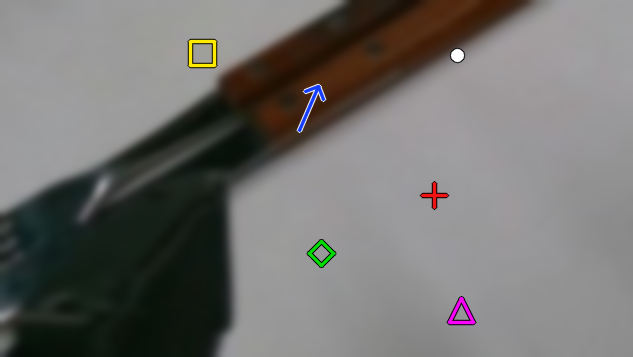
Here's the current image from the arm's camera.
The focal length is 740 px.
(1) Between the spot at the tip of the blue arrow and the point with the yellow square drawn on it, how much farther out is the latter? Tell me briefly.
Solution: Estimated 3.8 cm.
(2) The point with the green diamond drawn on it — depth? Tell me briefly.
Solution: The camera is 17.4 cm from the point with the green diamond drawn on it.
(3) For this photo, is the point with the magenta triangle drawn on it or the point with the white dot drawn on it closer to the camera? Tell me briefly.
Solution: Should be the point with the magenta triangle drawn on it.
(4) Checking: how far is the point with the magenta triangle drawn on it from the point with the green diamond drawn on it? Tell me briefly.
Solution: Approximately 3.7 cm.
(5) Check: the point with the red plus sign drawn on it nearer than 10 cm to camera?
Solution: nope
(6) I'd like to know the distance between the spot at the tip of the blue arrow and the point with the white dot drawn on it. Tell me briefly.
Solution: The distance is about 4.0 cm.
